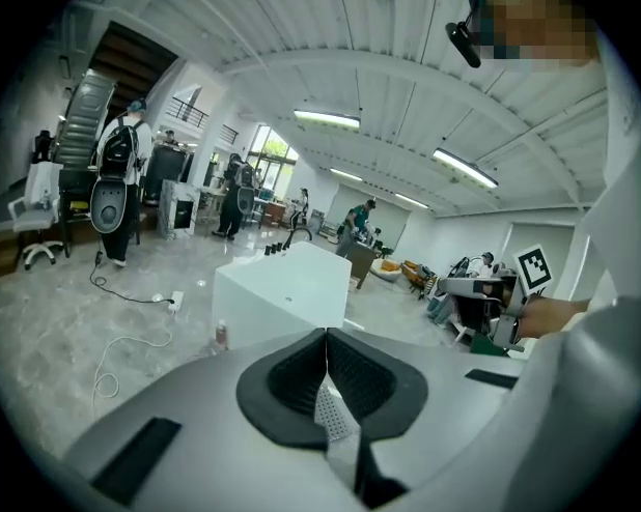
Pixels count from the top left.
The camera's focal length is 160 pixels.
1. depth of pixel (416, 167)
3.170 m.
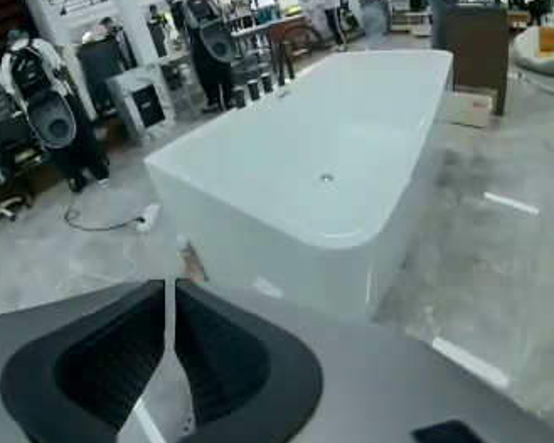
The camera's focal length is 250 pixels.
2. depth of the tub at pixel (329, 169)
1.419 m.
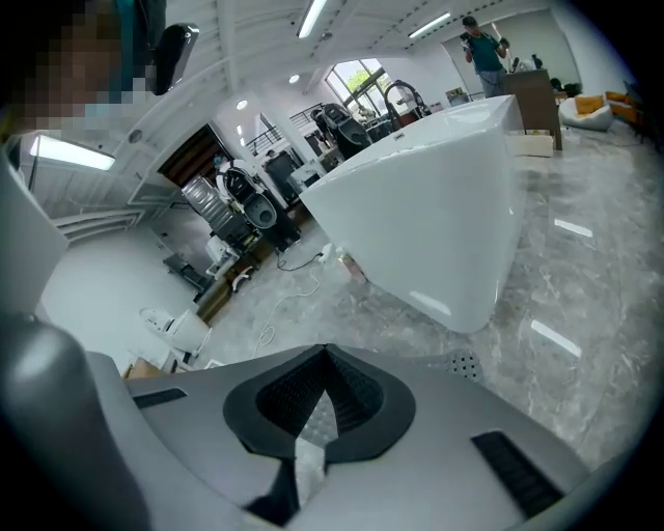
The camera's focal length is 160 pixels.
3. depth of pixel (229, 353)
1.199 m.
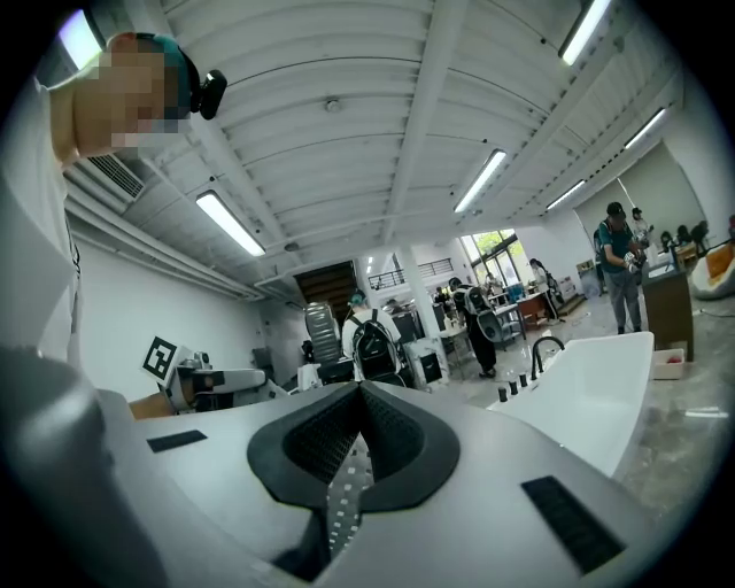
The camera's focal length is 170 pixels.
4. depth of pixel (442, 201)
2.675 m.
